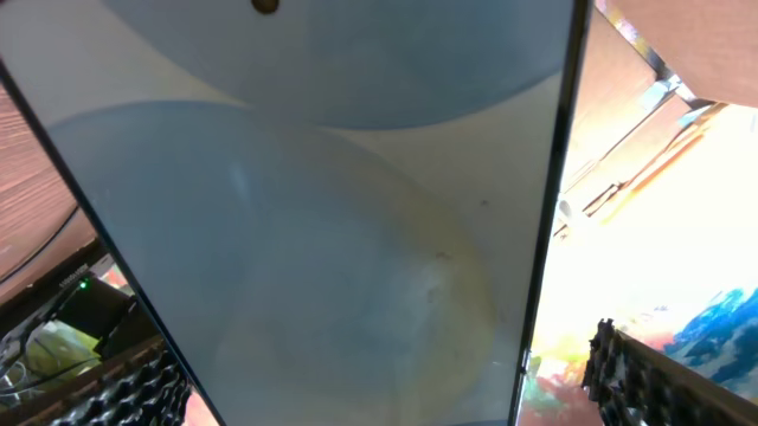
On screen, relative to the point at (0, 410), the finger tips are higher.
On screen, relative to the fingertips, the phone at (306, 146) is higher.
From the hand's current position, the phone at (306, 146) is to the left.
